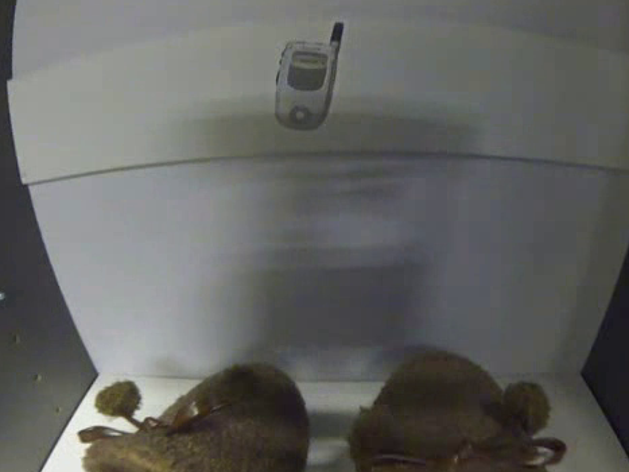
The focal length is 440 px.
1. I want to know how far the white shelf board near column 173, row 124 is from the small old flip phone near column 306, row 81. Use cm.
6.4 centimeters
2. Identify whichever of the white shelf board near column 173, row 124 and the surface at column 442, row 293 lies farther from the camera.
The surface at column 442, row 293
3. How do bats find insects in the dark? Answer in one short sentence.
Many bats make high-pitched calls and listen for the echoes.
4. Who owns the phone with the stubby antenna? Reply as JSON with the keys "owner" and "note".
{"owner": null, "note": "The photo can't show who owns the phone."}
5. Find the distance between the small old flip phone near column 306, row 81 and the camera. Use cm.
18.5 centimeters
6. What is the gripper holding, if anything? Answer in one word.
Nothing
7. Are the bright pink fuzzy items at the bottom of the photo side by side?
They are side by side, but they are brown rather than bright pink.
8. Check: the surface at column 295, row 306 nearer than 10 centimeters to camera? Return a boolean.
False
